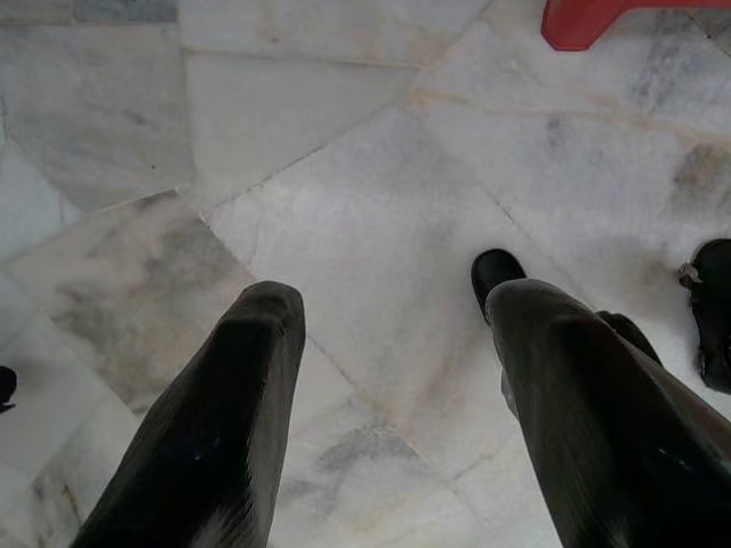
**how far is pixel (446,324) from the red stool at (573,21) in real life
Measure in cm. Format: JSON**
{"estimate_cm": 41.4}

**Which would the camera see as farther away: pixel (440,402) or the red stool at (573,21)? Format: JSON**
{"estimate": "pixel (440,402)"}

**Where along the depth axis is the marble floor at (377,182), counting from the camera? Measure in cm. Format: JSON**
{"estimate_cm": 65.6}

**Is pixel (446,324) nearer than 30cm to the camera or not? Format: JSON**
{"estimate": false}

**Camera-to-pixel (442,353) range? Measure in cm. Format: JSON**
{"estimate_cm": 66.8}

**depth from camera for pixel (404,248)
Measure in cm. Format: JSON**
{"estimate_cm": 66.1}

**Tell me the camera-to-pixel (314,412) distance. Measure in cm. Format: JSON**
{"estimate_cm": 70.2}

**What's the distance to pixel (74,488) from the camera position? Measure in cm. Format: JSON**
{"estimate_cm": 78.4}

